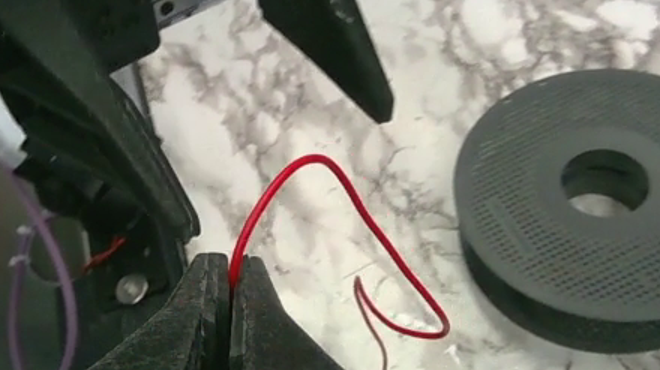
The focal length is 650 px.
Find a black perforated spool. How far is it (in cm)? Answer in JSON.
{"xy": [614, 283], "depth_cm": 40.2}
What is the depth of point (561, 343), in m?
0.454
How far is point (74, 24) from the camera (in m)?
0.175
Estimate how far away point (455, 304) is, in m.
0.494
